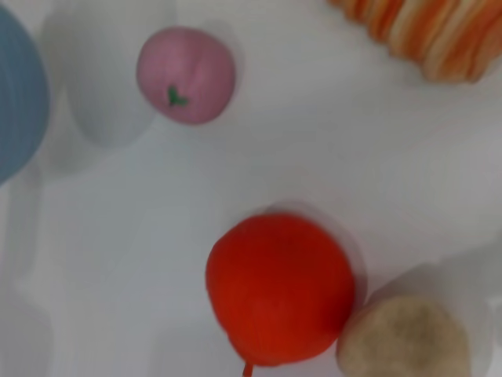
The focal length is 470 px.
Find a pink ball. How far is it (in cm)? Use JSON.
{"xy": [185, 75], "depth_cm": 29.9}
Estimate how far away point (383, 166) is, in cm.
26.4
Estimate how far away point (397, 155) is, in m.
0.260
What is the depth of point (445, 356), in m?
0.211
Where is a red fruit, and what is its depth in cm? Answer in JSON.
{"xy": [281, 287], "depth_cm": 24.1}
